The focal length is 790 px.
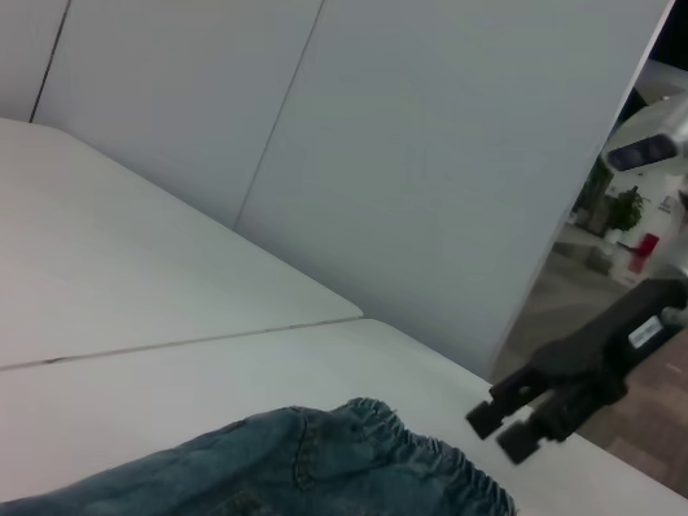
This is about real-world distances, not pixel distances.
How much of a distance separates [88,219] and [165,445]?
392 mm

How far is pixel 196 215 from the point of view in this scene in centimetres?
97.4

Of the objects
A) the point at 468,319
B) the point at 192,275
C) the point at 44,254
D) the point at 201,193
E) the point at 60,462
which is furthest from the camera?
the point at 201,193

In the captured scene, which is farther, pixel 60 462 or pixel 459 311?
pixel 459 311

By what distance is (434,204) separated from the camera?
0.872 m

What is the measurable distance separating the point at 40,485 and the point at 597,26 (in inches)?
26.20

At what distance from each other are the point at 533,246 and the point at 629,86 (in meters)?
0.182

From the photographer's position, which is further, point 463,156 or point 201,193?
point 201,193

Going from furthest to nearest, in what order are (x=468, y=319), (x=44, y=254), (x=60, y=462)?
(x=468, y=319)
(x=44, y=254)
(x=60, y=462)

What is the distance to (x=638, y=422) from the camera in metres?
2.875

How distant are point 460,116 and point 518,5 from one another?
12.4 centimetres

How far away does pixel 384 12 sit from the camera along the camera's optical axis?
882 millimetres

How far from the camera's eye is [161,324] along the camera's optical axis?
61.6 centimetres

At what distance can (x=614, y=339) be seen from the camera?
542mm

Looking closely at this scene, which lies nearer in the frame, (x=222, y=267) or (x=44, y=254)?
(x=44, y=254)

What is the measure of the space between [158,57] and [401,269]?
424 millimetres

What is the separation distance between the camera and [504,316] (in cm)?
85.1

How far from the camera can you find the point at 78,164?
97.6 cm

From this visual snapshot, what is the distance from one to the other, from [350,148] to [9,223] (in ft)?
1.271

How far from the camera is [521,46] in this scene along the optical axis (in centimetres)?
82.3

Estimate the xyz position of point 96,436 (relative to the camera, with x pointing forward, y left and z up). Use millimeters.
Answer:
(437, 137, -99)

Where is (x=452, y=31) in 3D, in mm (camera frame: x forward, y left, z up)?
(852, -116, 243)

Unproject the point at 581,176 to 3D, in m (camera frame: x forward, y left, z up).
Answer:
(0.811, -0.239, 0.082)
